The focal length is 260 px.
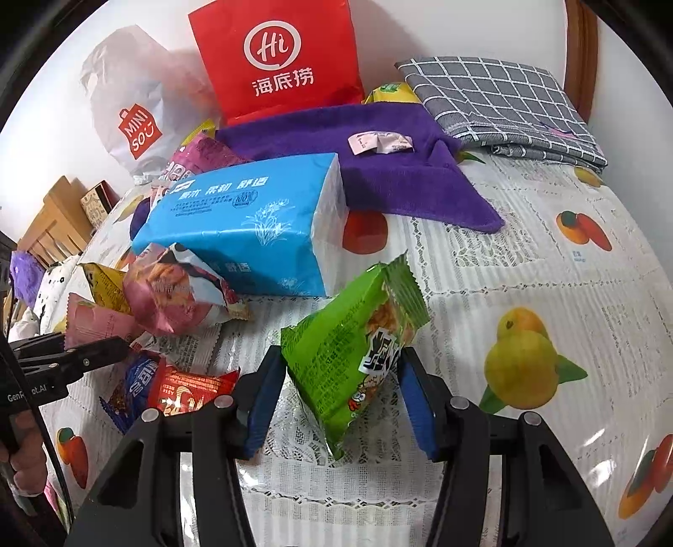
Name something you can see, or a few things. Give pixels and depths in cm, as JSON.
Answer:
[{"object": "blue tissue pack", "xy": [248, 232], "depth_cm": 12.8}, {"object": "green packet", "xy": [358, 349], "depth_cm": 9.0}]

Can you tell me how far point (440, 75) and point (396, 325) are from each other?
41.3cm

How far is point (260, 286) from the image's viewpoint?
163 mm

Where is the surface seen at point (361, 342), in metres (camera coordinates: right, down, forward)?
(0.006, 0.020, 0.089)

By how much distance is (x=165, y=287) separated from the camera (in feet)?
0.344

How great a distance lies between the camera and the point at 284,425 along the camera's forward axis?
117 millimetres

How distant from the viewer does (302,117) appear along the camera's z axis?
32.0cm

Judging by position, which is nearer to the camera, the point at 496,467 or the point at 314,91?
the point at 496,467

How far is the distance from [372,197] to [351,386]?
0.494 feet

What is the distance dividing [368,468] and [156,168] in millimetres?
547

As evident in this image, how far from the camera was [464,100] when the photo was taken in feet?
0.869

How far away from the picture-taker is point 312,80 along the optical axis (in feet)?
0.926

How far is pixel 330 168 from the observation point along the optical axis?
15.2 centimetres

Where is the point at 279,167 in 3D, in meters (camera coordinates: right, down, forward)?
(-0.042, -0.080, 0.157)

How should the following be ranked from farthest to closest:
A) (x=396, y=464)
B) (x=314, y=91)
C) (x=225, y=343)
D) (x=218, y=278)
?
(x=314, y=91), (x=225, y=343), (x=218, y=278), (x=396, y=464)

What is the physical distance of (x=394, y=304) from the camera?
95 millimetres

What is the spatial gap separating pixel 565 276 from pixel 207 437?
0.231 m

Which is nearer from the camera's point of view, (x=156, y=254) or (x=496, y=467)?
(x=496, y=467)
